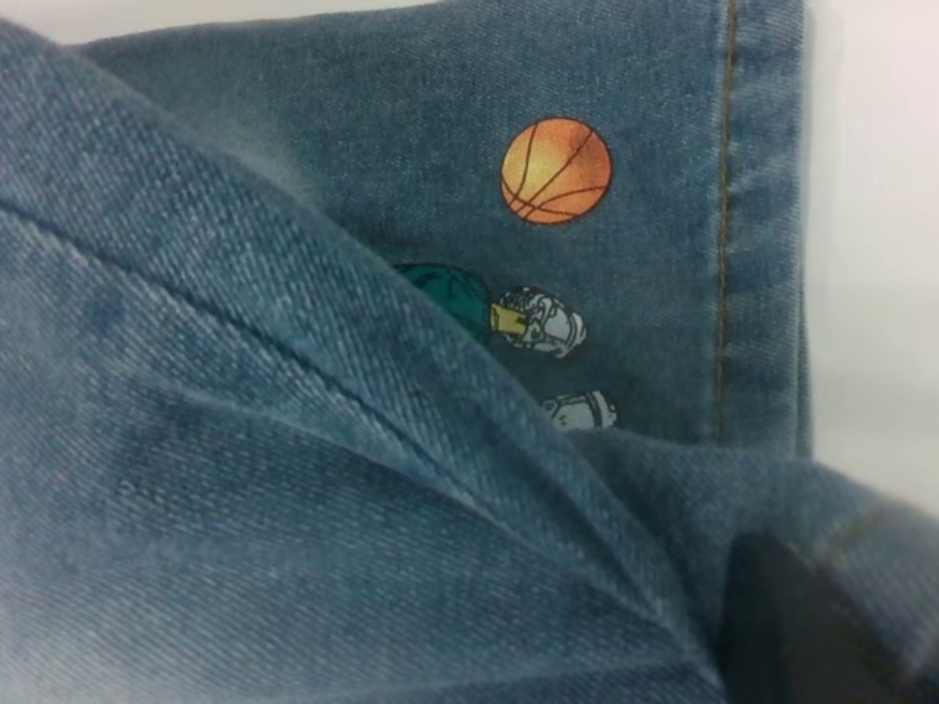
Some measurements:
1. the basketball cartoon, width
A: 3.1cm
B: 1.5cm
A
2. Estimate the distance from the camera to the basketball cartoon.
A: 12.3cm
B: 25.3cm
B
